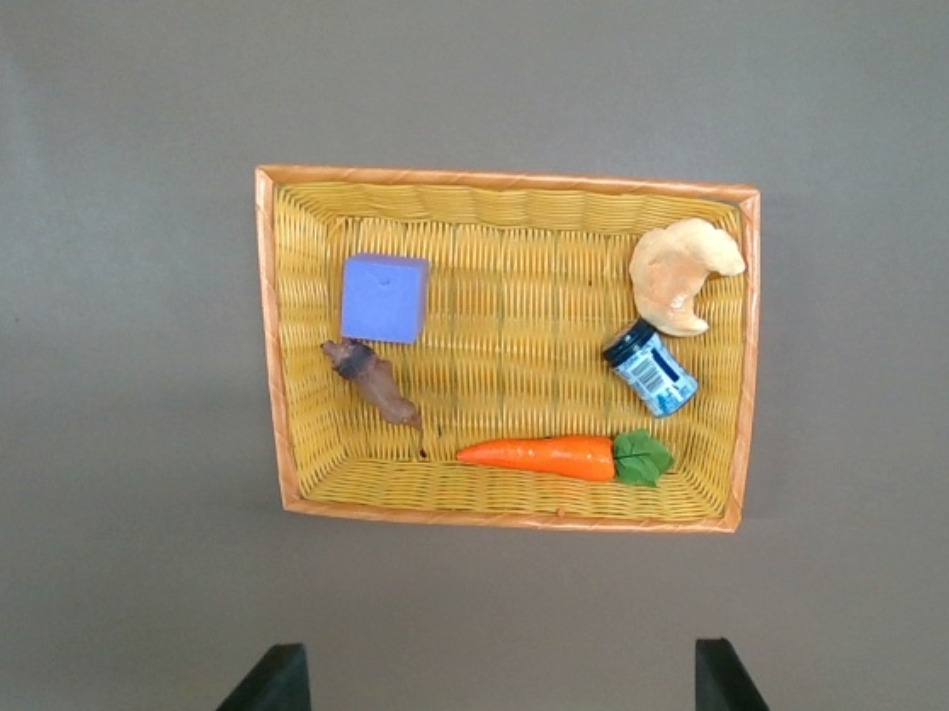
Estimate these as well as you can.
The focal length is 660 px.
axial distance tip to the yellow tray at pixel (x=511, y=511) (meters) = 0.393
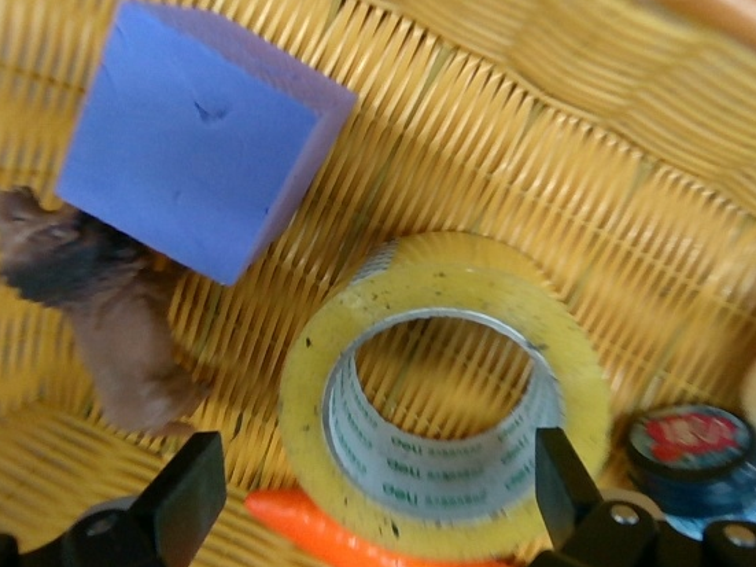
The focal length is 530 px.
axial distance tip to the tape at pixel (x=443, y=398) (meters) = 0.054
